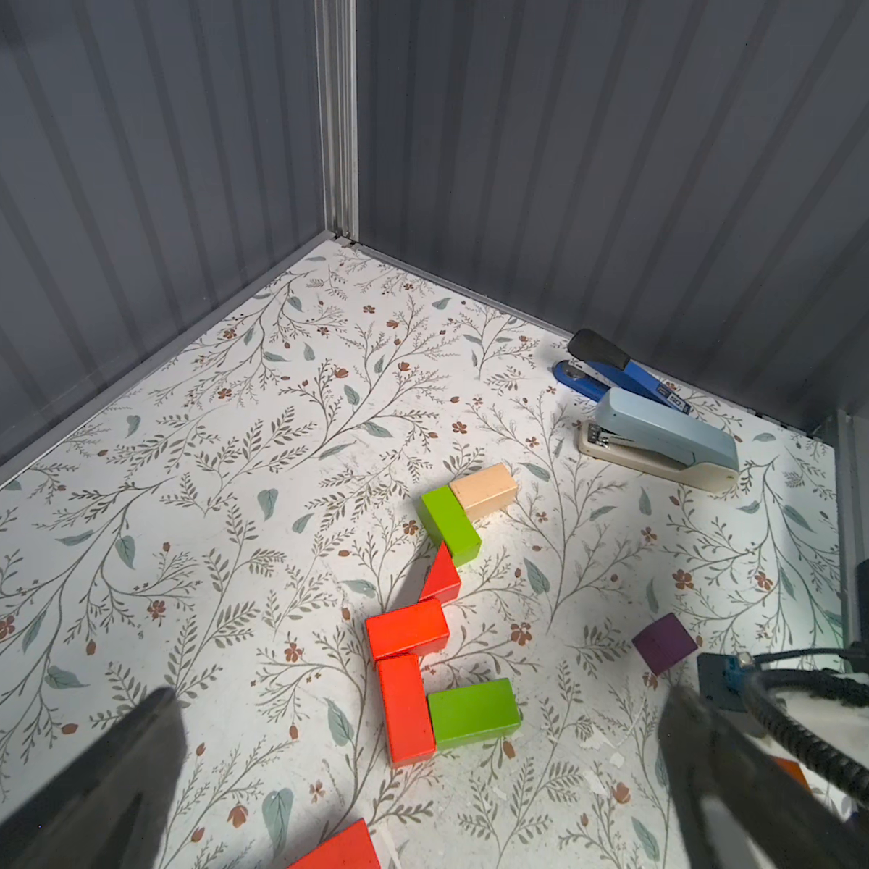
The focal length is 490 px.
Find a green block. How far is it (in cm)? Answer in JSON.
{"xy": [474, 713], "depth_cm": 33.2}
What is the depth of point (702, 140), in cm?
50.0
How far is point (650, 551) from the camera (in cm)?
45.4
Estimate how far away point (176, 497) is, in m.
0.44
